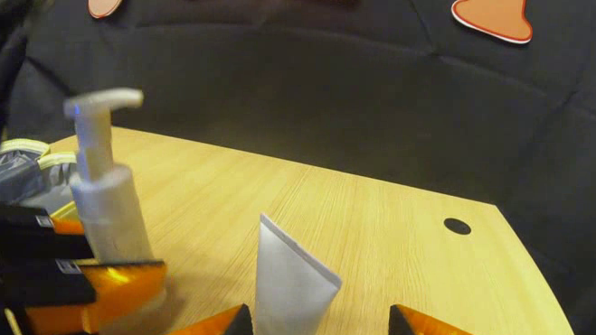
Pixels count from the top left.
larger camera distance the point at (159, 218) or the point at (303, 8): the point at (303, 8)
the point at (265, 27) observed depth: 46 cm
the point at (288, 40) depth from viewpoint: 47 cm
the point at (223, 204) z distance from camera: 42 cm
the point at (468, 88) distance from lens: 42 cm
range the point at (159, 218) to the point at (459, 190): 54 cm
sensor-to-point at (459, 190) distance: 52 cm
